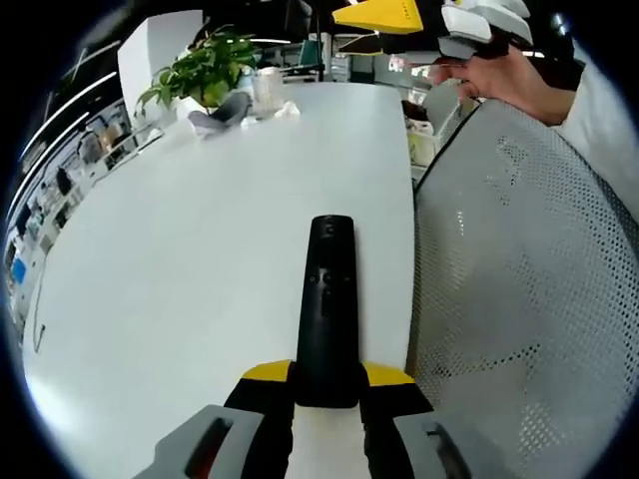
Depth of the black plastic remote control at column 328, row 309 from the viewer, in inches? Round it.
5 in

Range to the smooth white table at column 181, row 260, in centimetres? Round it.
18 cm

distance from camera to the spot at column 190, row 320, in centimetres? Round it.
14 cm

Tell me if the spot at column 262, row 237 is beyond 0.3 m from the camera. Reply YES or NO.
NO

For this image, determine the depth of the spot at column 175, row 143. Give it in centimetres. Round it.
43 cm

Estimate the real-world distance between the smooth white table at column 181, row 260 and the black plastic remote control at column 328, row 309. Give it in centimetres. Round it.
16 cm

